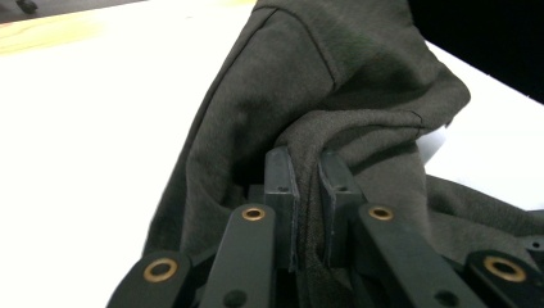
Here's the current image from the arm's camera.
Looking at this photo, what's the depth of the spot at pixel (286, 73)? 0.112 m
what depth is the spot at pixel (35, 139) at 0.192 m
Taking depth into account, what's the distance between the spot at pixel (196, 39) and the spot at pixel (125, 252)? 0.229 m
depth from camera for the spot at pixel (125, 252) 0.157 m
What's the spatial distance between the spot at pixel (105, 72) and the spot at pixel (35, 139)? 0.083 m
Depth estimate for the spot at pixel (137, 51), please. 0.270 m
